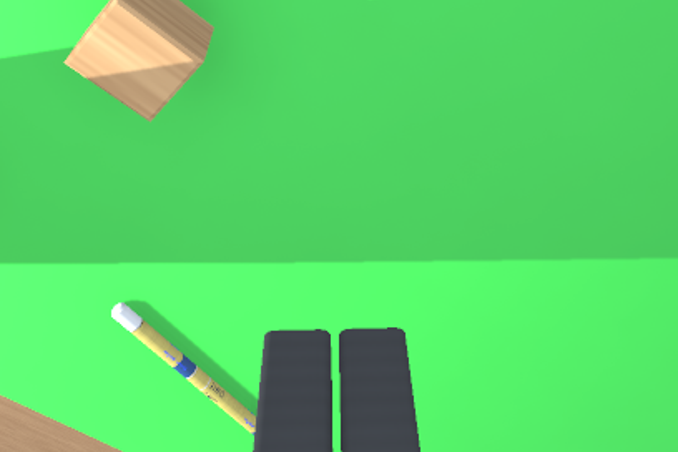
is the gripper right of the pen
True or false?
true

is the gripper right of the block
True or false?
true

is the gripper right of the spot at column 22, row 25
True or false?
true

